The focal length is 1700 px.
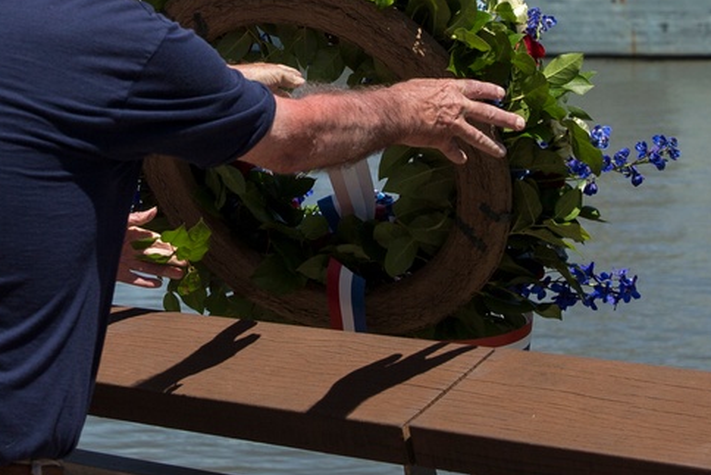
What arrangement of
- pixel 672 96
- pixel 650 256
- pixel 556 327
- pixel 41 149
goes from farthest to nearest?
1. pixel 672 96
2. pixel 650 256
3. pixel 556 327
4. pixel 41 149

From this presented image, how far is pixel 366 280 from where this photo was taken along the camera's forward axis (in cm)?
326

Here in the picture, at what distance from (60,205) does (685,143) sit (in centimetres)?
2455

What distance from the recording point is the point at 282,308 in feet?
11.0

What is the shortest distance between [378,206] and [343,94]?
0.95 m

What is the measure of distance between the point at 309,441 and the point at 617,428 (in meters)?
0.47

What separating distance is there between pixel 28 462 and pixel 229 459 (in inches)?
236

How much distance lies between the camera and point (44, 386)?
7.00ft

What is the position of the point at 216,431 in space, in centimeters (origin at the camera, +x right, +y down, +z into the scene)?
(-21, 29, 258)

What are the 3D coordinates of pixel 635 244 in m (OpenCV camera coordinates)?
(2.82, 0.07, 17.26)

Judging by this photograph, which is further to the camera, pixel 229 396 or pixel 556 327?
pixel 556 327

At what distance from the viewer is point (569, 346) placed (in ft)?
40.8

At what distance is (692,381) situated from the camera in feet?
7.91

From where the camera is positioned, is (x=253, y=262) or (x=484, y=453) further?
(x=253, y=262)

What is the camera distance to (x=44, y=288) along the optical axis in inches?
82.7

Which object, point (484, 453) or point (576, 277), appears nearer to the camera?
point (484, 453)

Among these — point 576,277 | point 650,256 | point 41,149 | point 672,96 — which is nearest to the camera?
point 41,149

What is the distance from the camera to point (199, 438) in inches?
337

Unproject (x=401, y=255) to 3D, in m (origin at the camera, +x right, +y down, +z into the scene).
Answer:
(0.08, 0.03, 3.13)

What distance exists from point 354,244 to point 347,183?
0.12 meters

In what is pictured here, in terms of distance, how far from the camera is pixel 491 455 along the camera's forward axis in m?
2.27

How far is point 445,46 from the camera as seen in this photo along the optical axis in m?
2.99

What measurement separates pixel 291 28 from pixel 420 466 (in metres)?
1.20
